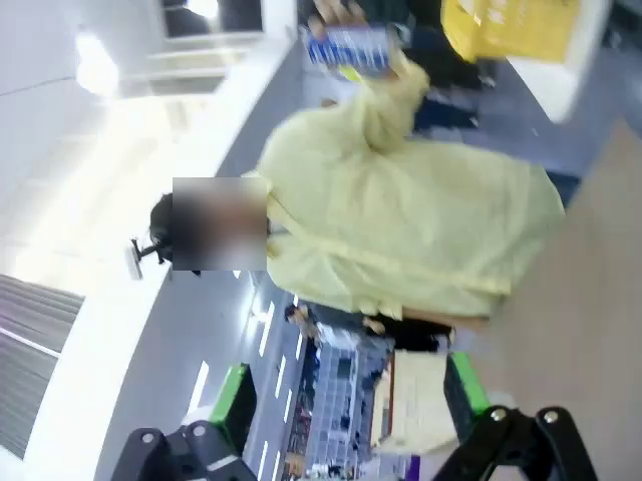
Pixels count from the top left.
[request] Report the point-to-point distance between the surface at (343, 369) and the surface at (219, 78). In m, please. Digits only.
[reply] 6.16
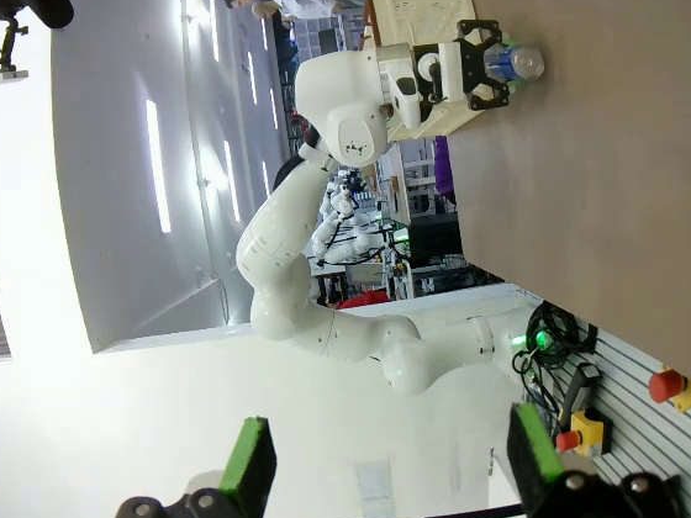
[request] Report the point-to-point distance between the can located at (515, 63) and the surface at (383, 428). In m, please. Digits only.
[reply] 1.87
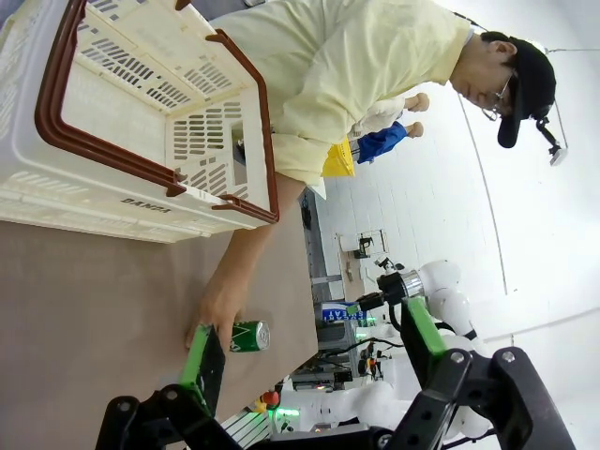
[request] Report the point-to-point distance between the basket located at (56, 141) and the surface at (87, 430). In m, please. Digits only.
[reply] 0.35
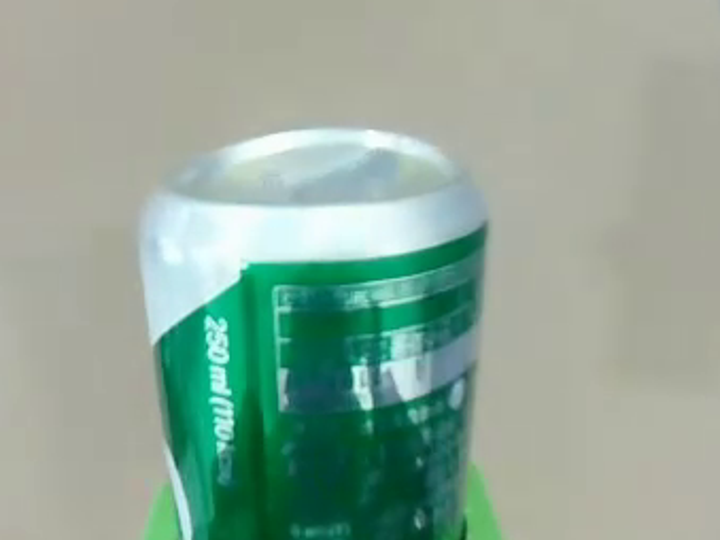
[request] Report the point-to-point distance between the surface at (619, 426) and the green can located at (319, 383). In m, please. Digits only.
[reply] 0.29
